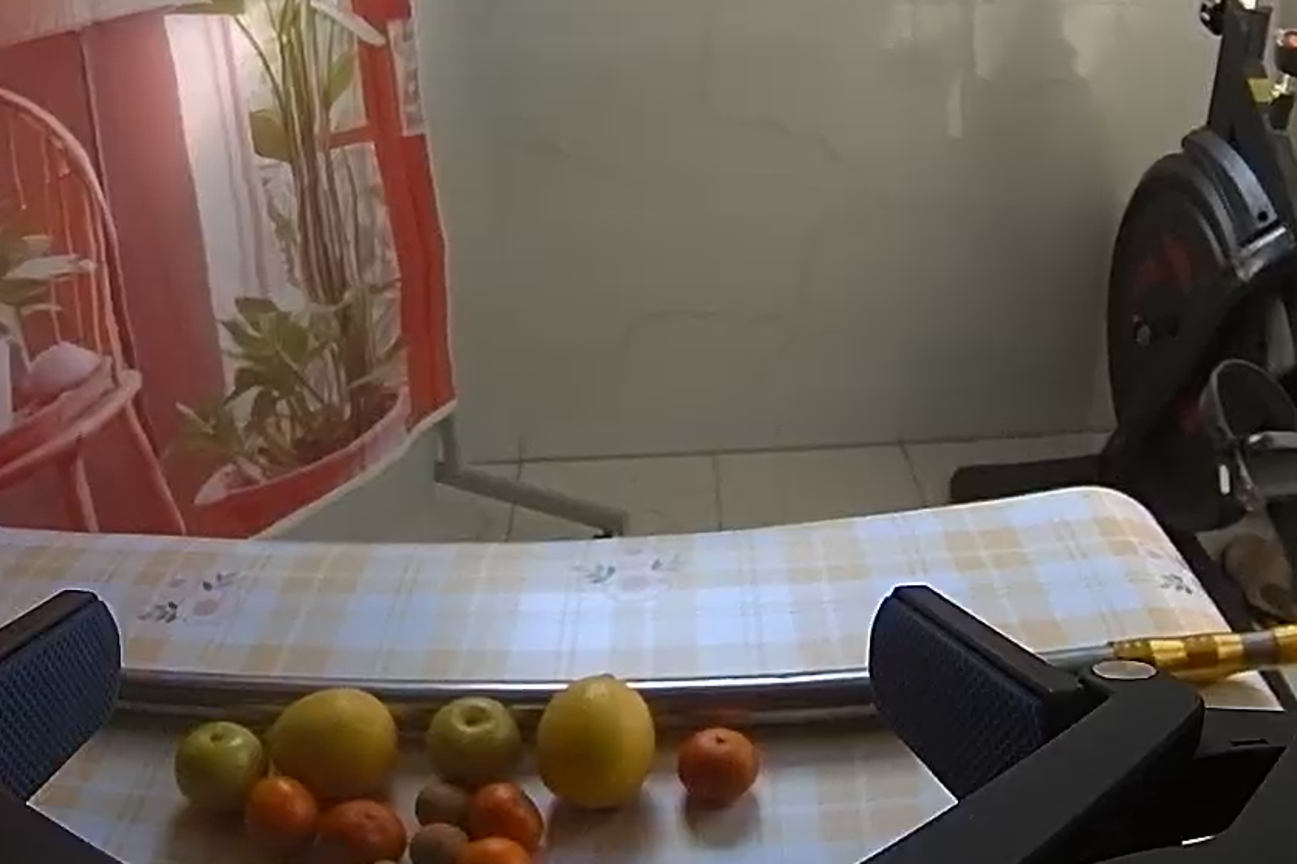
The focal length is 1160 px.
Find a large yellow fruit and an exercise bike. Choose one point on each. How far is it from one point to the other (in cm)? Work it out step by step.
Large yellow fruit: at (595, 730), depth ≈ 50.3 cm
Exercise bike: at (1231, 380), depth ≈ 85.5 cm
Offset across the image ≈ 60.5 cm
Depth offset = 85.5 − 50.3 = 35.2 cm
Distance = √(offset across the image² + depth offset²) = √(60.5² + 35.2²) = 70.0 cm
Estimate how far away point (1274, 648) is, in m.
0.500
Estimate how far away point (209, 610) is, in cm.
70.3
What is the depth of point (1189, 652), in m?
0.508
